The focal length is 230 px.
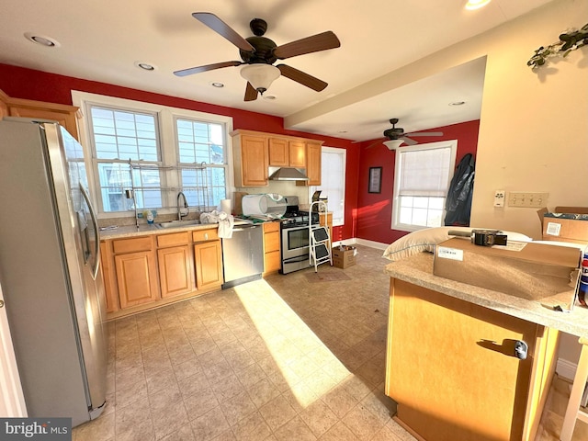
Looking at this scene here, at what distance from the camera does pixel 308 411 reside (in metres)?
1.45

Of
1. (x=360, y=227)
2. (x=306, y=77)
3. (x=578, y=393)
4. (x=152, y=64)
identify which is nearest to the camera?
(x=578, y=393)

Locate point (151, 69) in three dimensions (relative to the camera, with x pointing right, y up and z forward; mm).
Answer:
(-1472, 1557, 2387)

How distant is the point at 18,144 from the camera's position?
3.72 ft

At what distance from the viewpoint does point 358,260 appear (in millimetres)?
4371

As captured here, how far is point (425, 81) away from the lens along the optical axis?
2.24 metres

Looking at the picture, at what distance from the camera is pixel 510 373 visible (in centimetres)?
92

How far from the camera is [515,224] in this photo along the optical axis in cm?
177

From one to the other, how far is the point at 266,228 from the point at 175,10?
8.15 feet

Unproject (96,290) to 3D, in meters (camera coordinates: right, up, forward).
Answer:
(-1.39, -0.49, 1.62)

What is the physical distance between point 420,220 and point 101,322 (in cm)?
486

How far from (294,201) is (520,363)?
3718 millimetres

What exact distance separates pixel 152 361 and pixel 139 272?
1.02 m

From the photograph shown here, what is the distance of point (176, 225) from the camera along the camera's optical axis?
123 inches

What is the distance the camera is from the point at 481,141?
1863 millimetres

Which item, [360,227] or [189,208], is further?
[360,227]

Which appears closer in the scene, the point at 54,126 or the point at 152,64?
the point at 54,126

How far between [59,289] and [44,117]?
6.52 ft

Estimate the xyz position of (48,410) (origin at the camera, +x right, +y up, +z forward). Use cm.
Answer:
(-139, -107, 131)

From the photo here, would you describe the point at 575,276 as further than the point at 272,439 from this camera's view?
No

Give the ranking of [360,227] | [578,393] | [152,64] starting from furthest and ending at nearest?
[360,227] > [152,64] > [578,393]

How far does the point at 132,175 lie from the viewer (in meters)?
2.97

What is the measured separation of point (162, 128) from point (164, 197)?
0.92m
